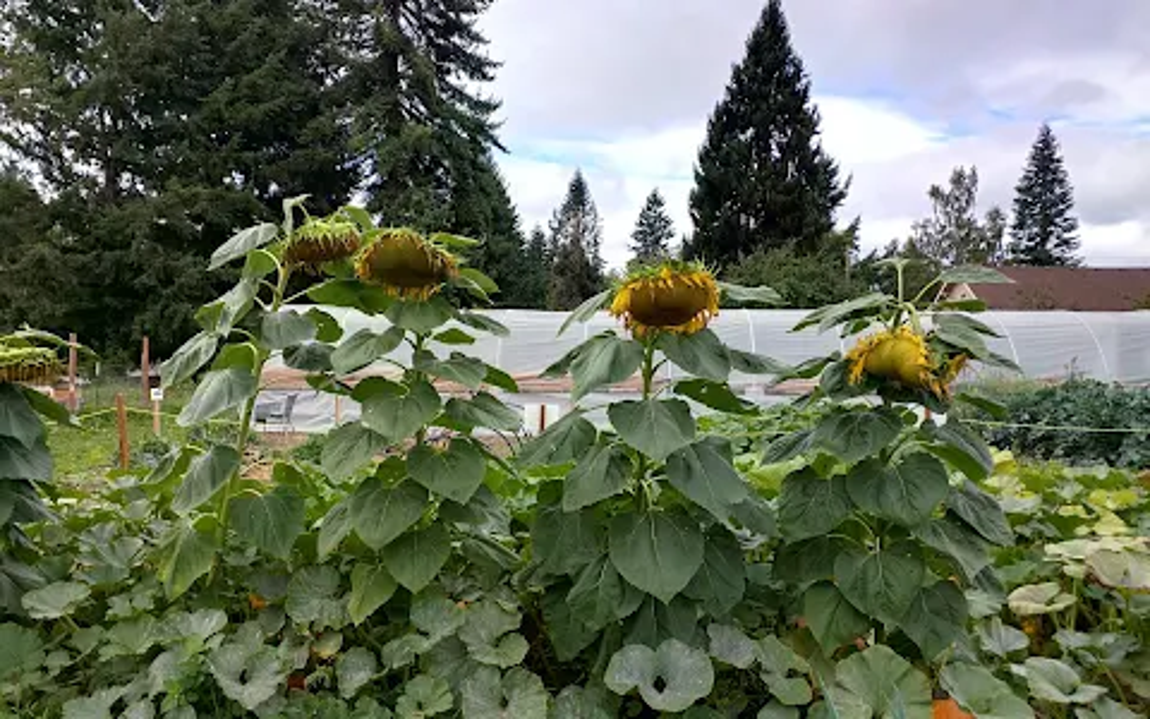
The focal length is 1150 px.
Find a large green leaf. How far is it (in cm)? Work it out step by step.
Position in the image: (899, 487)
Edge pixels: (846, 490), (949, 487)
Apparent size = sqrt((949 - 846)^2 + (490 - 487)^2) = 103 px
True size: about 28.3 cm
Distance = focal length * true size / apparent size = 1150 * 28.3 / 103 = 316.0 cm
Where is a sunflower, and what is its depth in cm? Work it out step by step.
Position in the image: (904, 363)
Edge pixels: (846, 353), (961, 370)
Apparent size = sqrt((961 - 846)^2 + (370 - 353)^2) = 116 px
True size: about 32.1 cm
Distance = focal length * true size / apparent size = 1150 * 32.1 / 116 = 318.2 cm
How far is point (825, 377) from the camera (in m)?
3.358
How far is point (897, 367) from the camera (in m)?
3.171
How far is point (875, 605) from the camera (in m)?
3.150
